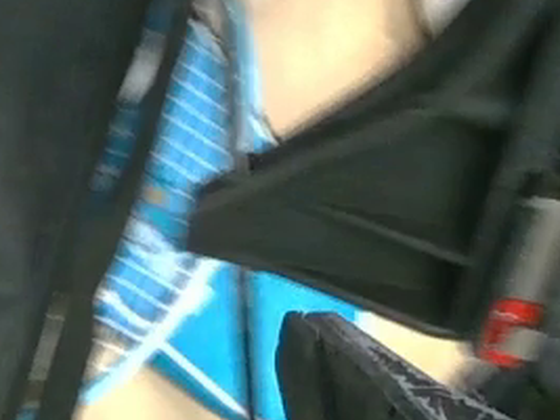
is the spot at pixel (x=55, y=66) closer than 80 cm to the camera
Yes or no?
yes
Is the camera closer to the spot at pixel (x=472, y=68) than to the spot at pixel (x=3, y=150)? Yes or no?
yes
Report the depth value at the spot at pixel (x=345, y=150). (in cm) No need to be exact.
The camera is 24 cm from the spot at pixel (x=345, y=150).
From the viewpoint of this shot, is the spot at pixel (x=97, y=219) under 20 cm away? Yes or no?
no
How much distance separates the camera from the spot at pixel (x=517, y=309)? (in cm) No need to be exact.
I'd estimate 24 cm.
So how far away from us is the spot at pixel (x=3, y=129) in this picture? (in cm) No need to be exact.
Depth: 32 cm.
